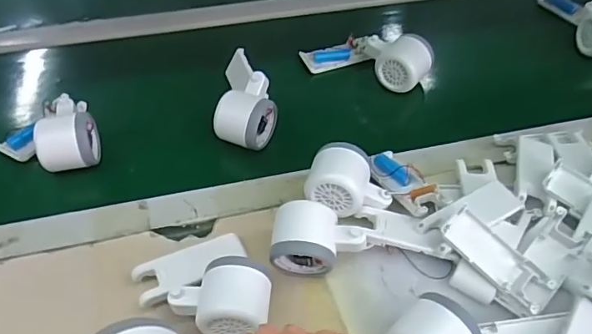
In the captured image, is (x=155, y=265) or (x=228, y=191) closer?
(x=155, y=265)

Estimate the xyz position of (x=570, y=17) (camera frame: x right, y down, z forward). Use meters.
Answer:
(0.370, -0.200, 0.684)

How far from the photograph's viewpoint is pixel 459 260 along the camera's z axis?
1.514 feet

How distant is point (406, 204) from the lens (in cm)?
48.7

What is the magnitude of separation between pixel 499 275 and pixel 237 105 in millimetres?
306

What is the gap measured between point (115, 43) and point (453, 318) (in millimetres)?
588

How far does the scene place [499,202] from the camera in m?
0.480

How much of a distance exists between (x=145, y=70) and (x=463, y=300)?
0.526m

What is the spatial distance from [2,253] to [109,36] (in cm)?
36.4

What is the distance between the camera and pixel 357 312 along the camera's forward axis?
0.445m

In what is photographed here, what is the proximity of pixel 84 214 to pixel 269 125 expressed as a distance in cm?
21.7

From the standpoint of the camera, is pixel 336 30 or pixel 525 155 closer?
pixel 525 155

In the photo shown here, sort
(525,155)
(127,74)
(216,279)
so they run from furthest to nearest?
(127,74) > (525,155) > (216,279)

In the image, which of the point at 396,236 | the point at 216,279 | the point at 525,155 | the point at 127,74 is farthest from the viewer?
the point at 127,74

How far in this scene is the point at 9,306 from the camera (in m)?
0.438

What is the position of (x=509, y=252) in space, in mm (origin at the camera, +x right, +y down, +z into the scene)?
(191, 76, 451)

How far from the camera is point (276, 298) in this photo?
0.453 meters

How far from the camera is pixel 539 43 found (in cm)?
70.5

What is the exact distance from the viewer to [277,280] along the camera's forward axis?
46.6 centimetres

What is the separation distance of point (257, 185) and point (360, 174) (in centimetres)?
11.4

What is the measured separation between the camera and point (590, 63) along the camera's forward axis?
2.185ft

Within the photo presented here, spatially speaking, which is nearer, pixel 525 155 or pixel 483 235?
pixel 483 235

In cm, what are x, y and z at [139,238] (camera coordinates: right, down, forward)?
(-15.2, 6.9, 48.6)
